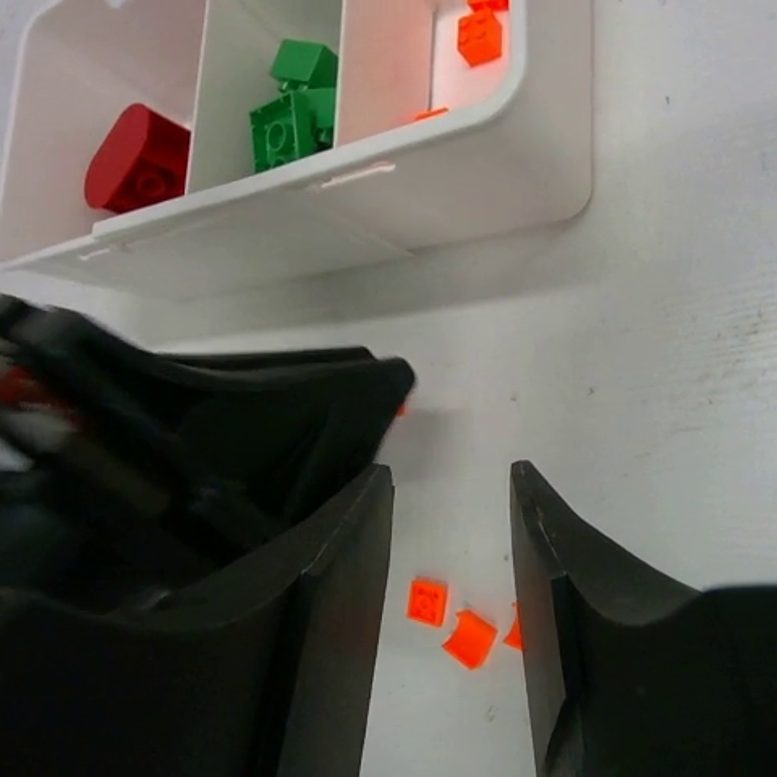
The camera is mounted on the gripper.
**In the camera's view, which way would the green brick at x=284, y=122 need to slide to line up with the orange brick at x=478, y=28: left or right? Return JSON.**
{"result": "right"}

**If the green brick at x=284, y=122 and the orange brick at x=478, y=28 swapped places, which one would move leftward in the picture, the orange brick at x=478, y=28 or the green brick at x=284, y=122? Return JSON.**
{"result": "the orange brick"}

